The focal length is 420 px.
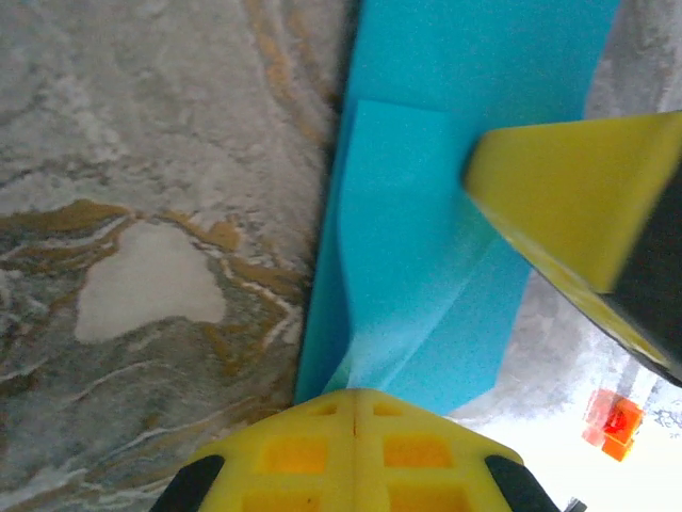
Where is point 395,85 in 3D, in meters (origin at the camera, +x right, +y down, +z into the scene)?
(0.009, -0.031, 0.077)

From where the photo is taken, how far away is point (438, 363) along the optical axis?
126 mm

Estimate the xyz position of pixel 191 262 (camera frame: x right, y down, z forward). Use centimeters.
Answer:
(-2.4, 0.1, 6.4)

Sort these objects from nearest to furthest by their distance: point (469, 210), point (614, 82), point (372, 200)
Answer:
point (372, 200), point (469, 210), point (614, 82)

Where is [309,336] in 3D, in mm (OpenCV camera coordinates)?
(-7, 16, 84)

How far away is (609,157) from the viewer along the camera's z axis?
0.075 metres

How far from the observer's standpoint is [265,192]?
0.068 m

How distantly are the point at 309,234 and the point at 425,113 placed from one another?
0.034m

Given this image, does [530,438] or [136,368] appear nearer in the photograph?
[136,368]

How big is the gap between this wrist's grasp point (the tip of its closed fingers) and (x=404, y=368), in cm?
2.6

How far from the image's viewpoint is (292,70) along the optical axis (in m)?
0.063

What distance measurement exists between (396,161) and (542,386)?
0.566 feet

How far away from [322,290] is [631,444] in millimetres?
445

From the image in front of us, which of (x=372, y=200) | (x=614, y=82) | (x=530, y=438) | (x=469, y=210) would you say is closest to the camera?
(x=372, y=200)

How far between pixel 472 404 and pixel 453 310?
2.18 inches

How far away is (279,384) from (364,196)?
42 mm

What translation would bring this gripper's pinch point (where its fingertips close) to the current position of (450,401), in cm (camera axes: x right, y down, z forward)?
(3.4, 1.4, 4.8)

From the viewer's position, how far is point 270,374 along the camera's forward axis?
0.271 feet

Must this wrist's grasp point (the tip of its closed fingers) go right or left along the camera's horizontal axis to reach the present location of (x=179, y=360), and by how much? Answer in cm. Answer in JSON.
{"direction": "left", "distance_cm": 2.9}

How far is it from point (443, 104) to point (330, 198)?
3.3 centimetres

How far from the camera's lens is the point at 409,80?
78mm

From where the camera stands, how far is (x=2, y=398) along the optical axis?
0.175 ft

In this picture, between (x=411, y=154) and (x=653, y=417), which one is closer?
(x=411, y=154)

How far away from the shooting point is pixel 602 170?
76mm

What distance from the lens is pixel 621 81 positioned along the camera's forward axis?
141 mm

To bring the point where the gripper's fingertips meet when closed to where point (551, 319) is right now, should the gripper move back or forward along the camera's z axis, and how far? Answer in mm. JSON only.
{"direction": "forward", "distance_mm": 87}

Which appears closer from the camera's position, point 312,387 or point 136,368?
point 136,368
